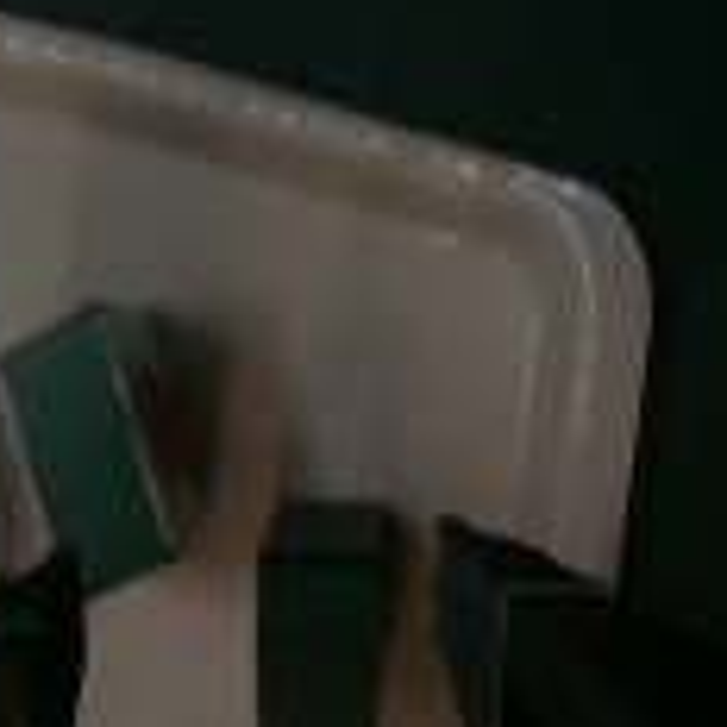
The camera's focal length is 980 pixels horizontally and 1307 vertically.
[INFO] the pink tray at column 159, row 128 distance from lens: 0.219 m
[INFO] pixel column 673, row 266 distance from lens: 0.221 m
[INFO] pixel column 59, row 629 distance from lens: 0.124 m
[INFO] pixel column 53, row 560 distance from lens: 0.129 m
